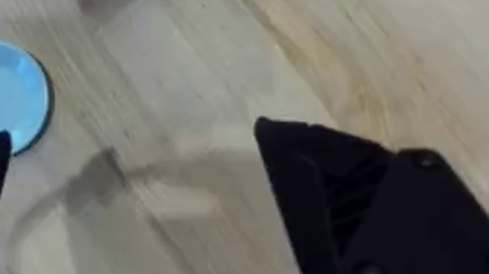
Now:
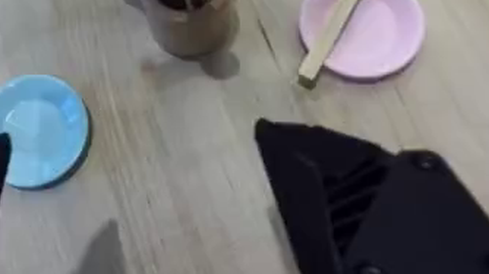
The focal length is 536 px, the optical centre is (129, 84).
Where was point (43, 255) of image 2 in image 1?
[42, 212]
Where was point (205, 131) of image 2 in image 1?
[161, 51]
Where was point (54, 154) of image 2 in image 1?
[22, 119]
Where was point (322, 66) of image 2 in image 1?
out of view
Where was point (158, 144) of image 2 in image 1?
[119, 76]
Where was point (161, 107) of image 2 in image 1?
[112, 39]
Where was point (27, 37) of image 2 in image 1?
out of view
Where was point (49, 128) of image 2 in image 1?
[7, 92]
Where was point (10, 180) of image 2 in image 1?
out of view
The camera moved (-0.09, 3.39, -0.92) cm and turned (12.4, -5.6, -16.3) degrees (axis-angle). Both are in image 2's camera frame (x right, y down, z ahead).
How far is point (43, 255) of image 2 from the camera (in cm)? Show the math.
In image 1: (42, 212)
Lens distortion: small
Corrected for the turn = (42, 212) rotated by (-12.4, 5.6, 16.3) degrees = (39, 314)
Disparity in y = 314 − 255 = 59 px
Pixels from centre = 314 − 84 = 230 px
Depth = (focal length × move down − pixels from centre × move ahead) / disparity = (536 × 3.39 − 230 × (-0.92)) / 59 = (1817.04 − (-211.6)) / 59 = 2028.64 / 59 = 34.4 cm
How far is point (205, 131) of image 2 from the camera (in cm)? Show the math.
In image 1: (161, 51)
Lens distortion: small
Corrected for the turn = (161, 51) rotated by (-12.4, 5.6, 16.3) degrees = (206, 185)
Disparity in y = 185 − 131 = 54 px
Pixels from centre = 185 − 84 = 101 px
Depth = (focal length × move down − pixels from centre × move ahead) / disparity = (536 × 3.39 − 101 × (-0.92)) / 54 = (1817.04 − (-92.92)) / 54 = 1909.96 / 54 = 35.4 cm
